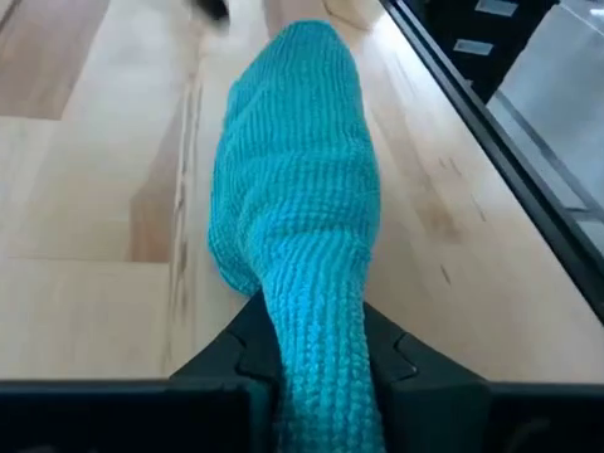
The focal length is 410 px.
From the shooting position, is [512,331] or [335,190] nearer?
[335,190]

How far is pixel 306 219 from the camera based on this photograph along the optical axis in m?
0.080

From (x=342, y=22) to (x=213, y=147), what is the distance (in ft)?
0.495

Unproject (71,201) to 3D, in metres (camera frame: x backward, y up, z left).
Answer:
(-0.114, 0.007, 0.068)

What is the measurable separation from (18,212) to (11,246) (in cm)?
1.7

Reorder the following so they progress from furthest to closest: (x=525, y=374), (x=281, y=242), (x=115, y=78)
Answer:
(x=115, y=78) → (x=525, y=374) → (x=281, y=242)

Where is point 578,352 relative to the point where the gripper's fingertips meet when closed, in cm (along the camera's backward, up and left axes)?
(-1.1, -1.6, -7.7)

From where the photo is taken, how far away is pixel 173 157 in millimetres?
136

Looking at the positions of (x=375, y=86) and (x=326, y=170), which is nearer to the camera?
(x=326, y=170)

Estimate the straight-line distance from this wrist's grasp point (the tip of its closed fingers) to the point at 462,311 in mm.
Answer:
45

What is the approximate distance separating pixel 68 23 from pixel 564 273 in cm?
22.6

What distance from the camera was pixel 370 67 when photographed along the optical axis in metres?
0.215

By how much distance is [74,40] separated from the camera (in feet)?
0.556

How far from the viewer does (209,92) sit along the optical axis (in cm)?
16.7

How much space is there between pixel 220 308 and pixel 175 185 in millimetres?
49

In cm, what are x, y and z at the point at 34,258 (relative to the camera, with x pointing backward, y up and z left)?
(-9.4, -0.8, 6.5)

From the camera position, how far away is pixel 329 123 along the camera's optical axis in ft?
0.304

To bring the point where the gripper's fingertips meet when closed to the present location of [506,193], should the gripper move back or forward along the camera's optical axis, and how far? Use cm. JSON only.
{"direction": "forward", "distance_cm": 5.4}

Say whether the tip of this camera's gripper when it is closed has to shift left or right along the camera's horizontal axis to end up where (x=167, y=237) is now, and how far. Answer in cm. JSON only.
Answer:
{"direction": "left", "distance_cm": 3.8}

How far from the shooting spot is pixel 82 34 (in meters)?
0.174

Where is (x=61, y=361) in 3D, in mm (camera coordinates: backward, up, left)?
(-80, -28, 50)

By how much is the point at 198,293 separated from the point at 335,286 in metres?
0.041

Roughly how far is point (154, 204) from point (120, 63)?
8.3cm

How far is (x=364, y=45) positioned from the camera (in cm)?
23.0

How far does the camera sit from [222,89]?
0.171 metres

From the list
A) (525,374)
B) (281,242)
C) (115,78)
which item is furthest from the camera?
(115,78)

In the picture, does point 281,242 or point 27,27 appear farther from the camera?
point 27,27
